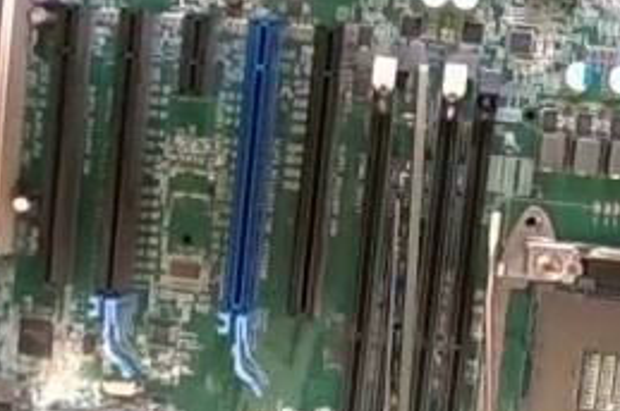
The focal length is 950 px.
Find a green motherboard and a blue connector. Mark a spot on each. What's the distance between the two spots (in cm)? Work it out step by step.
Green motherboard: pixel (274, 142), depth ≈ 29.3 cm
Blue connector: pixel (262, 58), depth ≈ 28.5 cm
Offset in the image plane ≈ 2.5 cm
Depth offset = 29.3 - 28.5 = 0.8 cm
Distance = sqrt(offset in the image plane^2 + depth offset^2) = sqrt(2.5^2 + 0.8^2) = 2.6 cm
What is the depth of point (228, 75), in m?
0.294
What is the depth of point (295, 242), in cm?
28.9
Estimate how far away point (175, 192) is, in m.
0.298
